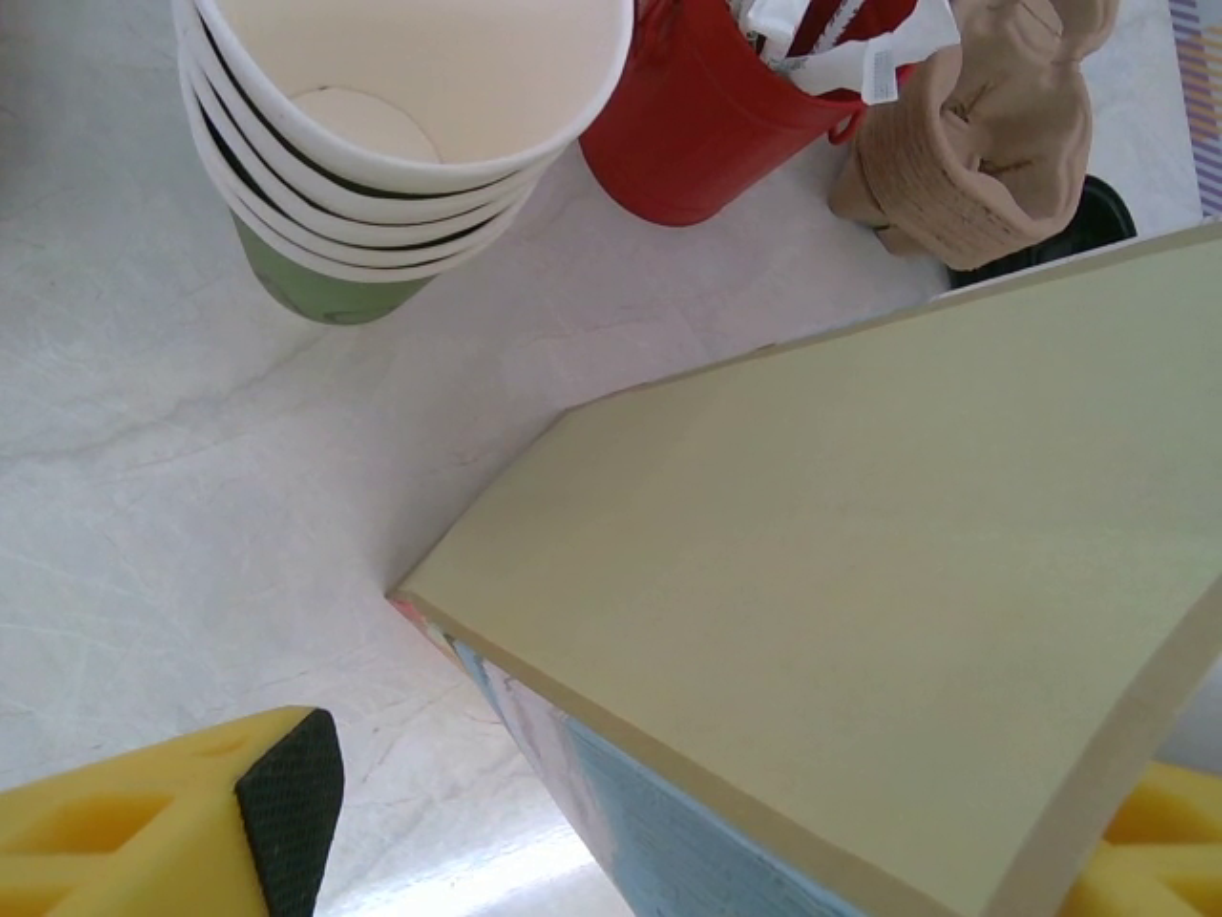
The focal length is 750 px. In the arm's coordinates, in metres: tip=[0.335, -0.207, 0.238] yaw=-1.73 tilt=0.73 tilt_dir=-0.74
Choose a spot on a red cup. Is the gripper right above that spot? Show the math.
Red cup: pixel (697, 123)
Spot straight below the gripper: (352, 624)
Error right in the image ≈ 0.107 m
Error up in the image ≈ 0.188 m
Image right, in the arm's axes = (cos(yaw), sin(yaw)) = (cos(-1.73), sin(-1.73)) = (-0.159, -0.987)
Image up, in the arm's axes = (-sin(yaw), cos(yaw)) = (0.987, -0.159)
Move = error right × image right + error up × image up = 0.107 × (-0.159, -0.987) + 0.188 × (0.987, -0.159) = (0.169, -0.136) m
Goal = tip + move = (0.335, -0.207) + (0.169, -0.136) = (0.504, -0.343) m
Length of the move = √(0.169² + (-0.136)²) = 0.217 m
Lined up (within 0.02 m)? 0.217 ≥ 0.02, so no
